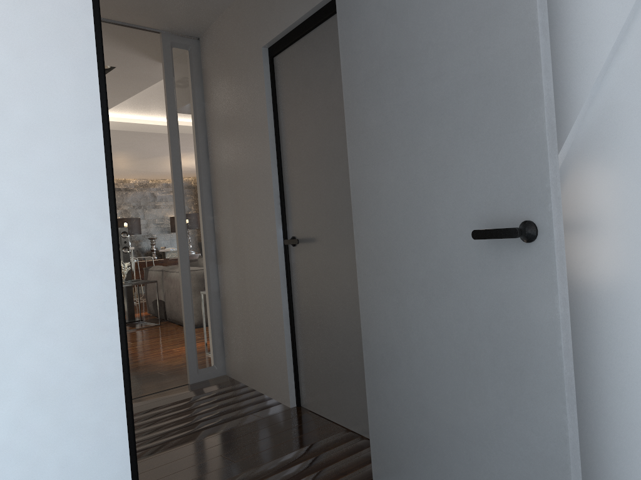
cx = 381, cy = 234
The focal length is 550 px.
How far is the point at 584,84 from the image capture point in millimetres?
1458

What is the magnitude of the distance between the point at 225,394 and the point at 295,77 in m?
2.06

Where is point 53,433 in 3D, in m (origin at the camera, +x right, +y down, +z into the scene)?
(-0.80, 0.49, 1.35)

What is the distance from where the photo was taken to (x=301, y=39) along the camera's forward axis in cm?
289

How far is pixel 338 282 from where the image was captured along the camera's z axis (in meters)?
2.75

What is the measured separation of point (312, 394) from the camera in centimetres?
308

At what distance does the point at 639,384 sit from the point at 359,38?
4.85 ft

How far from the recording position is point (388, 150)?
6.38ft

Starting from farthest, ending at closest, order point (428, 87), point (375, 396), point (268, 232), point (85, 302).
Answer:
point (268, 232) → point (375, 396) → point (428, 87) → point (85, 302)

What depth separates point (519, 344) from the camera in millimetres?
1521

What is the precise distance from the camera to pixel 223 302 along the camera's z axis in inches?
159

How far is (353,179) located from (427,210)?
1.46 ft

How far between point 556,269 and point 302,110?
1919mm

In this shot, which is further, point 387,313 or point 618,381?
point 387,313

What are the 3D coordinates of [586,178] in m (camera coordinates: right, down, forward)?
(0.57, -0.15, 1.51)

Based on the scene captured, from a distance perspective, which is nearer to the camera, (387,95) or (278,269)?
(387,95)

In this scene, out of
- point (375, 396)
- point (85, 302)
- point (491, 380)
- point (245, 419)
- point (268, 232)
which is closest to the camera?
point (85, 302)

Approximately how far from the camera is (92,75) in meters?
1.45

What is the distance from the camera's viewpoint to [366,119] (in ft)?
6.70

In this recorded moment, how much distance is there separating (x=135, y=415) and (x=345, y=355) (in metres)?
1.46

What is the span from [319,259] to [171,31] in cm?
218

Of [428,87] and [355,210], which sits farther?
[355,210]

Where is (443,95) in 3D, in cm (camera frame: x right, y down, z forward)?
(19, -43, 170)
